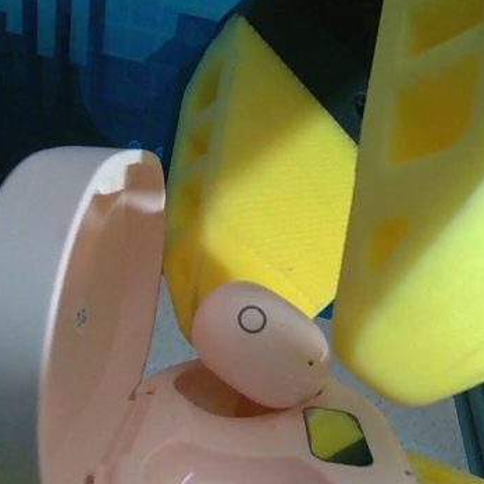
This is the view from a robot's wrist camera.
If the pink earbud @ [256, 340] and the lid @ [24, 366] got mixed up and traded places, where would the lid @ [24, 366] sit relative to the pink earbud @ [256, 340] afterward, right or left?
right
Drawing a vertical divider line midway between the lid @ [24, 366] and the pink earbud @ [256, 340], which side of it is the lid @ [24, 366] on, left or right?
left
